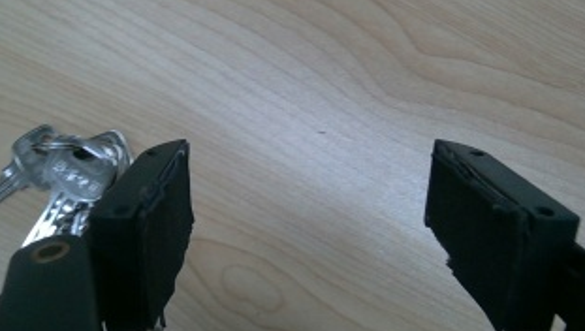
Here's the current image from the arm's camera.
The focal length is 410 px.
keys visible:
yes
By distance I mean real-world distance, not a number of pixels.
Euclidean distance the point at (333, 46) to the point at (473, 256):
11.7cm
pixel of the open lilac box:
no open lilac box in this image
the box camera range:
can't see any box
